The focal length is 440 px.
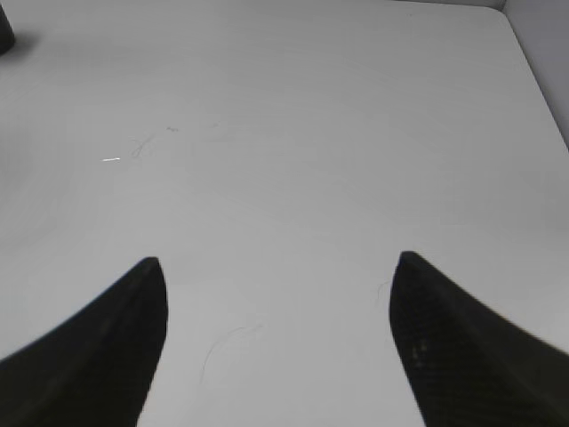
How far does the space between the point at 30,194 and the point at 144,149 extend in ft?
0.341

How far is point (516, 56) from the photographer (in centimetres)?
53.9

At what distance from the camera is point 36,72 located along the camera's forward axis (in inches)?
19.13

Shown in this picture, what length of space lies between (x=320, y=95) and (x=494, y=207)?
0.694 feet

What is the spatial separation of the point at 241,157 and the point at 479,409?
1.181 feet

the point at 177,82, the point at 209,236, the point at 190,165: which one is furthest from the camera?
the point at 177,82

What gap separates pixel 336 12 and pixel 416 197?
313mm

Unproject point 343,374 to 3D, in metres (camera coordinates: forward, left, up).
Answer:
(0.300, -0.039, -0.122)

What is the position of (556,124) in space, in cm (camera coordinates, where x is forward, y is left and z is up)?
(47.9, -29.4, 8.0)

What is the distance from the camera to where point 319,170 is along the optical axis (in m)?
0.414

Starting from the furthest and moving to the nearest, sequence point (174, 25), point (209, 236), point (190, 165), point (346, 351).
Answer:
point (174, 25), point (190, 165), point (209, 236), point (346, 351)

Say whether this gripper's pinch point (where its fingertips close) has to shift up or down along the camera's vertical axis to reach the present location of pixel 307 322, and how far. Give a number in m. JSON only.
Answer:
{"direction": "down", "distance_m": 0.067}

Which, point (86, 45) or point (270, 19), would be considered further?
point (270, 19)

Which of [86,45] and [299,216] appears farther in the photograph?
[86,45]

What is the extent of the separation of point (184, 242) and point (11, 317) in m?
0.131

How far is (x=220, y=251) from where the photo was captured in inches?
14.00

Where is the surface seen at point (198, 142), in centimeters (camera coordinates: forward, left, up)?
(43.0, 8.6, 5.4)

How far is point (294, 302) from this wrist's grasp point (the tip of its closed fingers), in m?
0.217

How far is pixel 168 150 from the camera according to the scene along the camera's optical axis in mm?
421

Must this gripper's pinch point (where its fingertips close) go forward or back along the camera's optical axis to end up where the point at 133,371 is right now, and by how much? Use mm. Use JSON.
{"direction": "back", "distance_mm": 25}

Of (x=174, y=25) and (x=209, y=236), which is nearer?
(x=209, y=236)

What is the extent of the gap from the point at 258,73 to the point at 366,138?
0.499ft

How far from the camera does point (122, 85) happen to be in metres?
0.478

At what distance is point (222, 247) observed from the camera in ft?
1.175

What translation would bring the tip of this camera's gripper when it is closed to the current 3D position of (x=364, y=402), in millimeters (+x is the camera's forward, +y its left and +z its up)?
(169, -53, -110)

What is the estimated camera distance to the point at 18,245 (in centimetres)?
35.3

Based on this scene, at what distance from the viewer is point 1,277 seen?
1.098 ft
